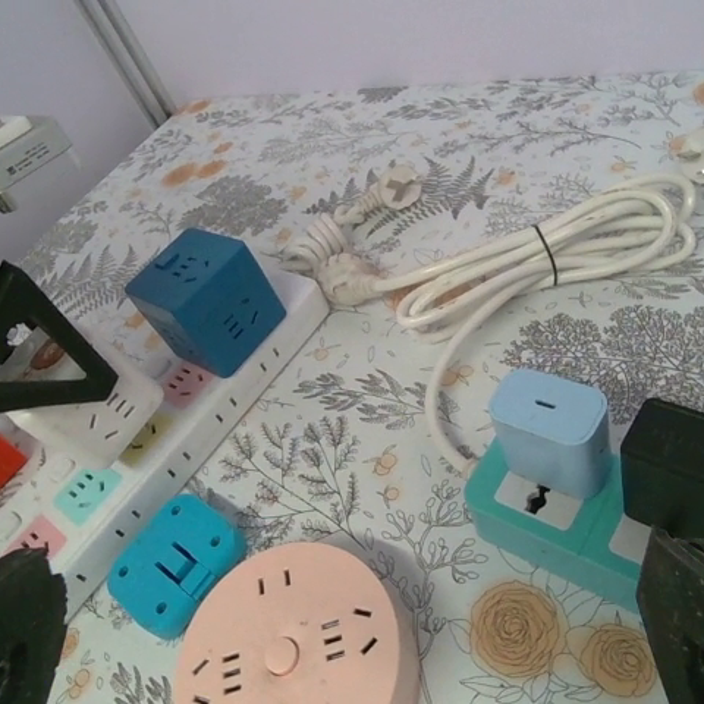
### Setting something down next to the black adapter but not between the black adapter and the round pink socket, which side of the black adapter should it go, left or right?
right

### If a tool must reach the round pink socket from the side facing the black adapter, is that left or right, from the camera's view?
right

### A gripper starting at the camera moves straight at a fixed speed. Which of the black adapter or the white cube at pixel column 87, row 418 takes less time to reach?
the black adapter

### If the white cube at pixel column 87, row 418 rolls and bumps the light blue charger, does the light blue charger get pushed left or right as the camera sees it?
right

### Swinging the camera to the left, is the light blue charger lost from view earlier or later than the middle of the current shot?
earlier

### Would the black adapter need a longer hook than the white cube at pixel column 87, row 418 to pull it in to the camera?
no

